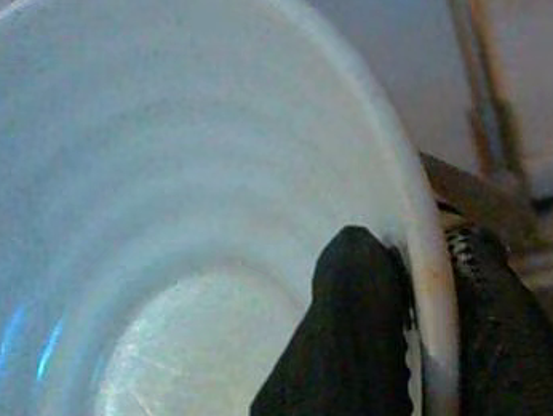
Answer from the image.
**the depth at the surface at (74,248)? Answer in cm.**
16.3

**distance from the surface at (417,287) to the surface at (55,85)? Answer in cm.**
10.9

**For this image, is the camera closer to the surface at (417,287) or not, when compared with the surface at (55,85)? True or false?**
True.

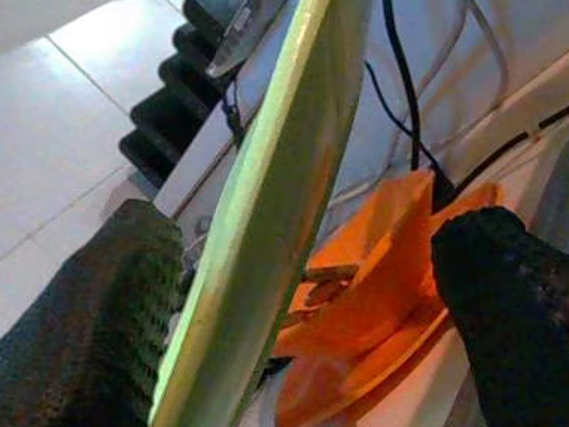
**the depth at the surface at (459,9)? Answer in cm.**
46.1

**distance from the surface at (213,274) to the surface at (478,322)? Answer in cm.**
4.0

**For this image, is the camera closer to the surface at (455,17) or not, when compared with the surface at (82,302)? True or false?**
False.

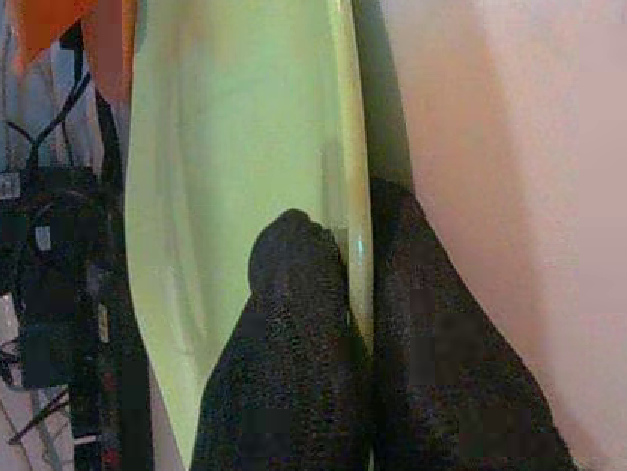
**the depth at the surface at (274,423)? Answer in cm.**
6.2

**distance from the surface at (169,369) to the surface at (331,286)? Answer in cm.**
19.0

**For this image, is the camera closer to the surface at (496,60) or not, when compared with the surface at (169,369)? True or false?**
True.

